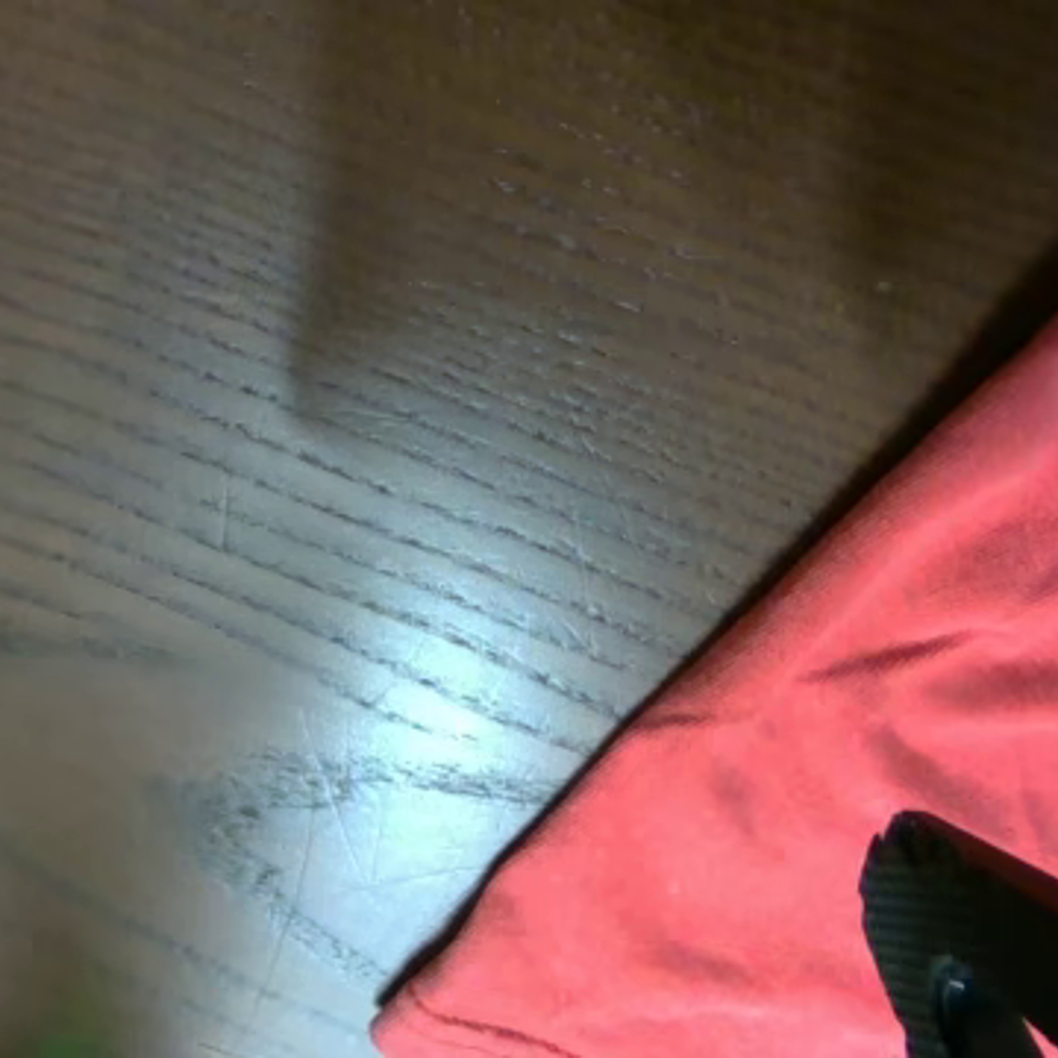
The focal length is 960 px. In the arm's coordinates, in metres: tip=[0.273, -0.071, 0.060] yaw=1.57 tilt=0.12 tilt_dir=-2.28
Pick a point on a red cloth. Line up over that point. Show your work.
Red cloth: pixel (1038, 662)
Where the gripper would land: (449, 573)
Error right in the picture ≈ 0.097 m
Error up in the picture ≈ -0.009 m
Picture right, in the arm's axes = (cos(yaw), sin(yaw)) = (cos(1.57), sin(1.57)) = (0.001, 1.000)
Picture up, in the arm's axes = (-sin(yaw), cos(yaw)) = (-1.000, 0.001)
Move = error right × picture right + error up × picture up = 0.097 × (0.001, 1.000) + (-0.009) × (-1.000, 0.001) = (0.009, 0.097) m
New position = tip + move = (0.273, -0.071) + (0.009, 0.097) = (0.282, 0.026) m
Distance to move = √(0.009² + 0.097²) = 0.097 m
Lined up already (within 0.02 m)? 0.097 ≥ 0.02, so no
